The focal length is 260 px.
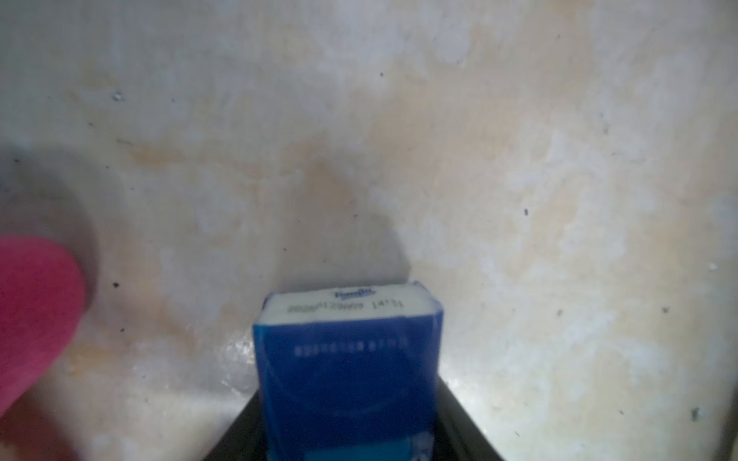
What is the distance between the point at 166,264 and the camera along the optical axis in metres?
0.088

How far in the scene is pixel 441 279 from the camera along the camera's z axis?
0.096 meters

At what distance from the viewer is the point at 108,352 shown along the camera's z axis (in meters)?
0.091

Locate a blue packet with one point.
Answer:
(346, 372)

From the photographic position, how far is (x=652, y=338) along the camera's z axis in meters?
0.106

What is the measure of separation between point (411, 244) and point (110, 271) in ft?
0.342

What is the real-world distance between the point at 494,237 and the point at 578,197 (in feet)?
0.112

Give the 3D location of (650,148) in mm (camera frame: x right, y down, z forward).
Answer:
(107, -29, 94)

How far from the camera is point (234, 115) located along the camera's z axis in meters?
0.083

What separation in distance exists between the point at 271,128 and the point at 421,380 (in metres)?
0.083

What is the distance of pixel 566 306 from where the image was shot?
0.101 metres

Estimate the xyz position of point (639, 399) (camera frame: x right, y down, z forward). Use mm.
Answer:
(120, 67, 109)

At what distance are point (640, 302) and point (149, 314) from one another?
7.36 inches

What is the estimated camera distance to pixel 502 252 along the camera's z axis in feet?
0.315

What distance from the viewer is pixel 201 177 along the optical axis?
3.36 inches
